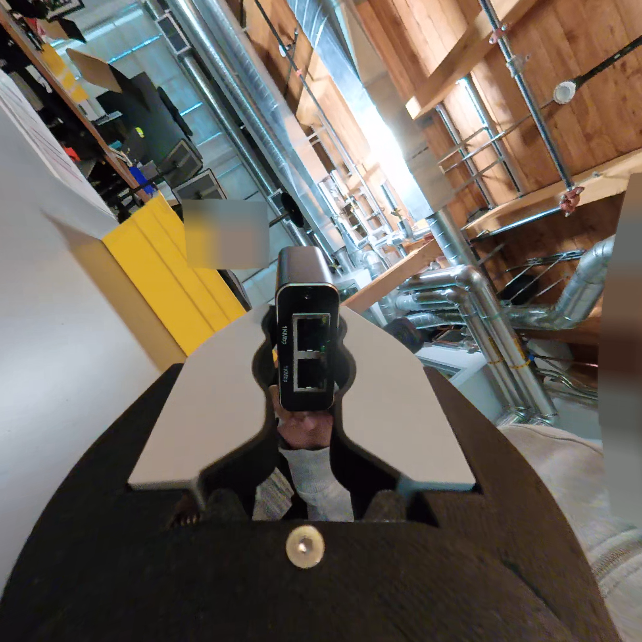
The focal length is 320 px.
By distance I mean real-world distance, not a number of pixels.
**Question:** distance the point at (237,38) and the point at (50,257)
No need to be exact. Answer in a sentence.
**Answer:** That's roughly 5.7 m.

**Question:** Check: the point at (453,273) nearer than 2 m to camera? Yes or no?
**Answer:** no

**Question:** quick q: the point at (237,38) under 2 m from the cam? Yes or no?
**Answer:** no

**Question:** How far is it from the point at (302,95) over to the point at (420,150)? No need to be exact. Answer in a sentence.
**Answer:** It comes to 2.5 m.

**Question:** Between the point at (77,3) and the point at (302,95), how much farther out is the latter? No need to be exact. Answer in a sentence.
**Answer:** That's about 1.9 m.

